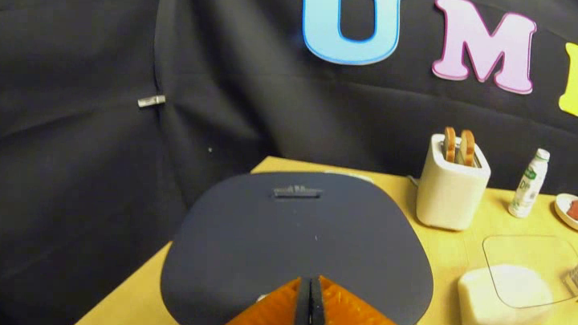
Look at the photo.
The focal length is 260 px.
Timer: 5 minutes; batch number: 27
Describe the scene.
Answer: A light wooden table holds a large dark rounded object with a handle, a white toaster with bread in it, a small bottle and a few other items. Big pastel letters hang on a cloth behind the table. Orange gripper fingers show at the bottom edge.
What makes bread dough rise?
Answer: Yeast
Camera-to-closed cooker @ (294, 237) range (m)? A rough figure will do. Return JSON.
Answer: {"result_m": 0.19}
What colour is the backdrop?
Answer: Black
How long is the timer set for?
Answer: The timer is set for 5 minutes.
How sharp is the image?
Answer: Slightly soft and grainy
